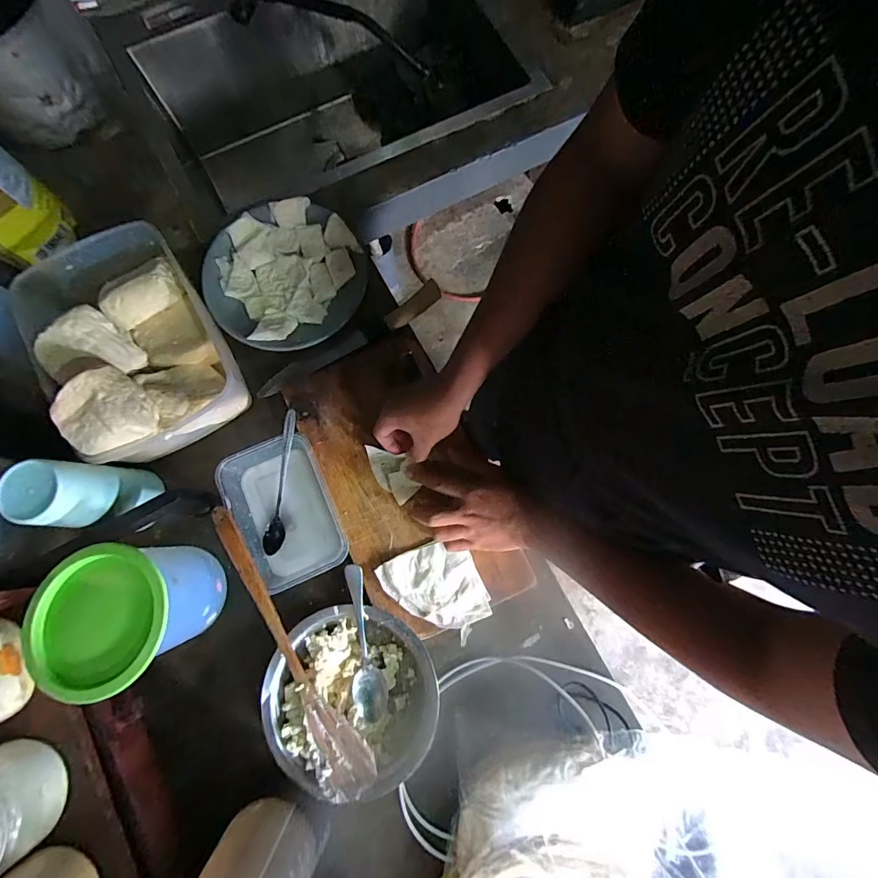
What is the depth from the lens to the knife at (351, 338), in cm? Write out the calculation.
Opposite edges: (260, 397), (439, 288)
Real size across the line of sight: about 28.7 cm
Size in pixels = sqrt((439 - 260)^2 + (397 - 288)^2) = 210 px
Focal length: about 430 px
Depth = focal length * real size / size in pixels = 430 * 28.7 / 210 = 58.8 cm
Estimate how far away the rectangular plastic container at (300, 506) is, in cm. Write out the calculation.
Opposite edges: (252, 446), (311, 579)
Real size across the line of sight: about 17.9 cm
Size in pixels = sqrt((311 - 252)^2 + (579 - 446)^2) = 145 px
Depth = focal length * real size / size in pixels = 430 * 17.9 / 145 = 53.1 cm
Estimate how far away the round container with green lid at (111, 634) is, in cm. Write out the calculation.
Opposite edges: (34, 684), (212, 555)
Real size across the line of sight: about 22.5 cm
Size in pixels = sqrt((212 - 34)^2 + (684 - 555)^2) = 220 px
Depth = focal length * real size / size in pixels = 430 * 22.5 / 220 = 44.0 cm
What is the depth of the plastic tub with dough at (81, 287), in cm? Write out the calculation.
Opposite edges: (66, 248), (184, 448)
Real size across the line of sight: about 27.6 cm
Size in pixels = sqrt((184 - 66)^2 + (448 - 248)^2) = 232 px
Depth = focal length * real size / size in pixels = 430 * 27.6 / 232 = 51.2 cm
